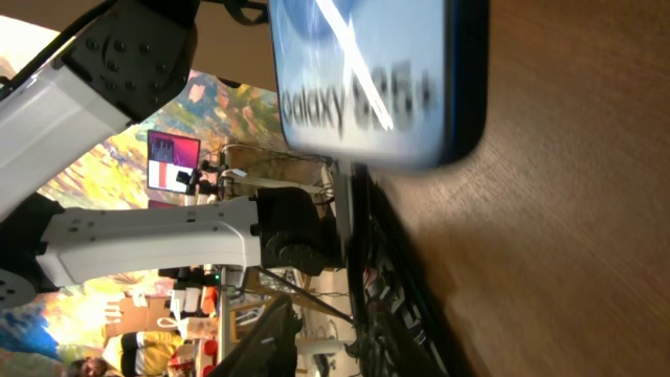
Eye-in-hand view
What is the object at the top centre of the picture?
a smartphone or phone box

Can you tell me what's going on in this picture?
A tilted view shows a white and black robot arm beside a brown surface, with a phone or its box held up close, and a cluttered room with a colourful painted wall and a person in the background.

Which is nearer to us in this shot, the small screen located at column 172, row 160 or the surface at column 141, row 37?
the surface at column 141, row 37

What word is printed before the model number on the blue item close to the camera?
Galaxy

